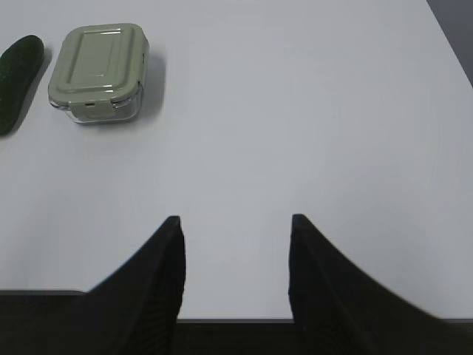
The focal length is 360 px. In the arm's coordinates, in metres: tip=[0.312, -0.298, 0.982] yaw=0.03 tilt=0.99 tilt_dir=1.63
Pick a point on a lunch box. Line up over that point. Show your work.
Lunch box: pixel (98, 70)
Going straight down, the gripper lands at: (242, 330)
Error right in the picture ≈ -0.157 m
Error up in the picture ≈ 0.272 m
Picture right, in the arm's axes = (cos(yaw), sin(yaw)) = (cos(0.03), sin(0.03)) = (1.000, 0.030)
Picture up, in the arm's axes = (-sin(yaw), cos(yaw)) = (-0.030, 1.000)
Move = error right * picture right + error up * picture up = -0.157 * (1.000, 0.030) + 0.272 * (-0.030, 1.000) = (-0.165, 0.267) m
Target = tip + move = (0.312, -0.298) + (-0.165, 0.267) = (0.147, -0.031) m
Length of the move = sqrt((-0.165)^2 + 0.267^2) = 0.314 m
Lined up before the move (within 0.02 m)? 0.314 >= 0.02, so no
